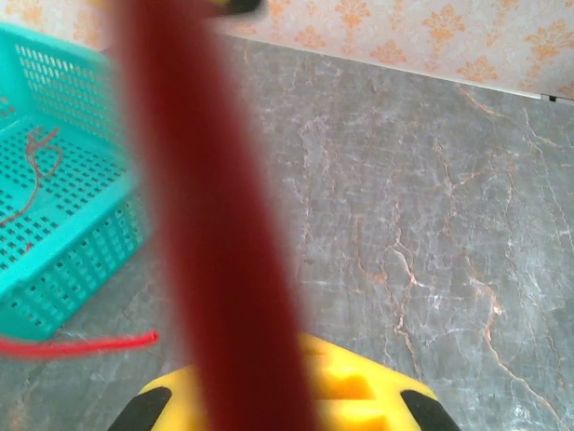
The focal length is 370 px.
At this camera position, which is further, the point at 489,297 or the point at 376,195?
the point at 376,195

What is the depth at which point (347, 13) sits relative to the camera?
592mm

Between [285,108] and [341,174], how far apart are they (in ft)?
0.451

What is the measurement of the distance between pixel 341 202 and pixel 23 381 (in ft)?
0.982

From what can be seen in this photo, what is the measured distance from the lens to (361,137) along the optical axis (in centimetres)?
43.2

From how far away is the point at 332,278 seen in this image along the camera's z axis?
0.311 metres

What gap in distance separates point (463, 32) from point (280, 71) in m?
0.276

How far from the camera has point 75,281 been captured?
10.41 inches

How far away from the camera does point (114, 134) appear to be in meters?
0.397

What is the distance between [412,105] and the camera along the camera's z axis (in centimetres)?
47.1

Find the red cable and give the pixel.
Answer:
[210,223]

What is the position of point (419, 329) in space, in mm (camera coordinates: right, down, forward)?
(102, 87, 282)

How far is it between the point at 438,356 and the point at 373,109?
1.022 feet

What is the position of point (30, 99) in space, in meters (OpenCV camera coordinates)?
(-0.322, -0.146, 0.448)

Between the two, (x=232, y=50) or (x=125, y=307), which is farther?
(x=232, y=50)

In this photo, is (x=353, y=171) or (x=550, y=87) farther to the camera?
(x=550, y=87)

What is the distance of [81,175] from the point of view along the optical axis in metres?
0.393

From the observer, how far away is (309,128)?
44.3 cm
